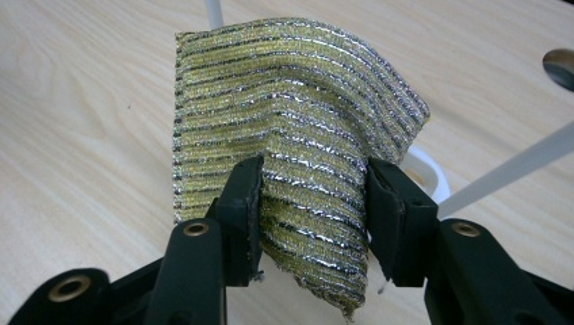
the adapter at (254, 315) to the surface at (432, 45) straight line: adapter not found
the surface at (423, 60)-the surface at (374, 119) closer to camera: the surface at (374, 119)
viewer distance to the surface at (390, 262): 7.8 cm
